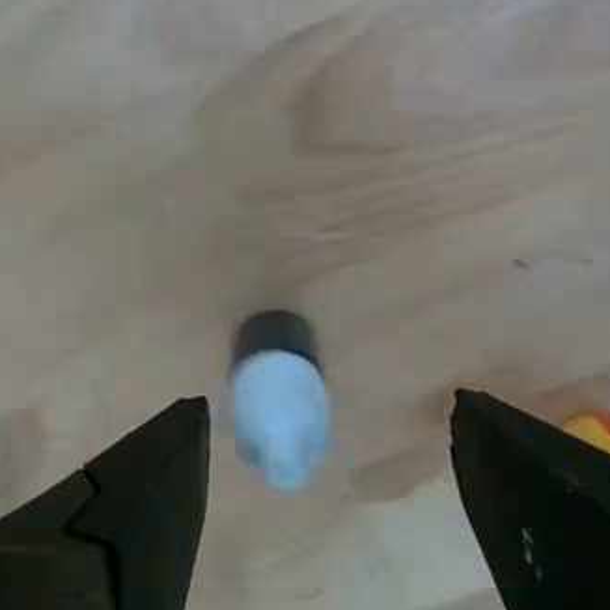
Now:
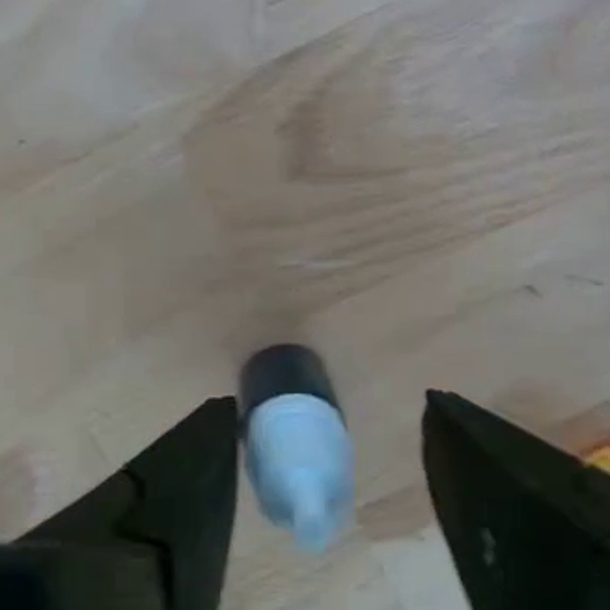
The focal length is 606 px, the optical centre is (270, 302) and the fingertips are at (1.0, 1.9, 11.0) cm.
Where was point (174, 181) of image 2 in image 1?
[183, 155]
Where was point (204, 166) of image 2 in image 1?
[213, 142]
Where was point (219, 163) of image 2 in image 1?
[227, 138]
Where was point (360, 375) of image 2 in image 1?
[353, 343]
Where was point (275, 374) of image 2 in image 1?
[262, 337]
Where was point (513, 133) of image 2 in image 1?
[508, 115]
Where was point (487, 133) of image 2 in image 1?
[482, 114]
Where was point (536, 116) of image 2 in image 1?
[529, 99]
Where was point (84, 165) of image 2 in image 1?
[99, 137]
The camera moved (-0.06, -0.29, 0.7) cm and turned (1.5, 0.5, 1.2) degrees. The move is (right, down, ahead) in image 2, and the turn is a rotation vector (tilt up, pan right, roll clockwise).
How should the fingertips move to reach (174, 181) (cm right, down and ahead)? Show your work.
Match in image 1: (183, 155)
Lens distortion: small
With the camera's turn undone = (183, 155) rotated by (-1.5, -0.5, -1.2) degrees = (175, 173)
Parallax in y = 173 - 181 = -8 px, too small to triangulate
Depth ≈ 11.3 cm
Right of the camera = (x - centre x) × depth / focal length = (174 - 270) × 11.3 / 606 = -1.8 cm
Down from the camera = (y - centre y) × depth / focal length = (181 - 302) × 11.3 / 606 = -2.3 cm
Offset = (right, down, depth) - fingertips = (-1.8, -2.3, 11.3) - (1.0, 1.9, 11.0) = (-2.8, -4.2, 0.3) cm
Between the fingers? no
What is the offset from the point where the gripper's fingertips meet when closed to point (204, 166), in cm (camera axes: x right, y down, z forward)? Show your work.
Match in image 1: (213, 142)
Lens distortion: small
With the camera's turn undone = (213, 142) rotated by (-1.5, -0.5, -1.2) degrees = (205, 160)
Parallax in y = 160 - 166 = -6 px, too small to triangulate
Depth ≈ 11.2 cm
Right of the camera = (x - centre x) × depth / focal length = (204 - 270) × 11.2 / 606 = -1.2 cm
Down from the camera = (y - centre y) × depth / focal length = (166 - 302) × 11.2 / 606 = -2.5 cm
Offset = (right, down, depth) - fingertips = (-1.2, -2.5, 11.2) - (1.0, 1.9, 11.0) = (-2.2, -4.4, 0.2) cm
Between the fingers? no
